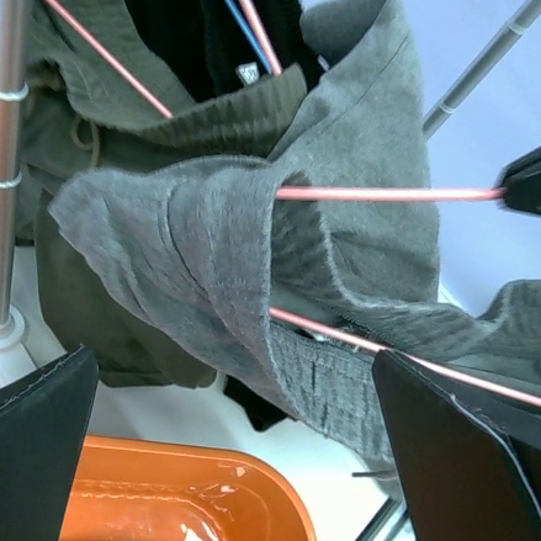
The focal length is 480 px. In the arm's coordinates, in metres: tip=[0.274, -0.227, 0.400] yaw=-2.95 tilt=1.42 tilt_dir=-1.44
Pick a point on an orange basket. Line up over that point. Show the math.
Orange basket: at (163, 516)
Where the gripper would land: (91, 510)
Error right in the picture ≈ 0.068 m
Error up in the picture ≈ -0.002 m
Picture right, in the arm's axes = (cos(yaw), sin(yaw)) = (cos(-2.95), sin(-2.95)) = (-0.982, -0.190)
Picture up, in the arm's axes = (-sin(yaw), cos(yaw)) = (0.190, -0.982)
Move = error right × picture right + error up × picture up = 0.068 × (-0.982, -0.190) + (-0.002) × (0.190, -0.982) = (-0.067, -0.011) m
Target = tip + move = (0.274, -0.227) + (-0.067, -0.011) = (0.207, -0.238) m
Length of the move = √((-0.067)² + (-0.011)²) = 0.068 m
Lined up already (within 0.02 m)? 0.068 ≥ 0.02, so no
